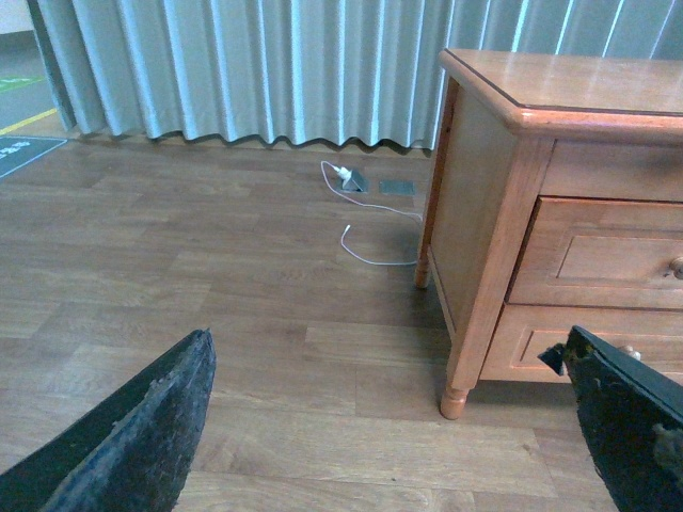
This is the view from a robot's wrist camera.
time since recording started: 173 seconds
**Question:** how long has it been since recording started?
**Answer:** it's been 173 seconds.

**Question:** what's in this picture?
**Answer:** a room with a wood-look floor, a wooden piece of furniture with drawers on the right, and a pale blue curtain along the back, seen past dark gripper fingers.

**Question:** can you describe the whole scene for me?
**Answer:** a wooden piece of furniture with drawers and round knobs stands on the right side of a brownish plank floor. behind it, a pale blue pleated curtain hangs across the back, and some white cord lies on the floor near a plug. two dark gripper fingers poke in from the lower corners.

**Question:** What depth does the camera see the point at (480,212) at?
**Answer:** Approx. 545 millimetres

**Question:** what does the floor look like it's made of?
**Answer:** wood or wood-look planks

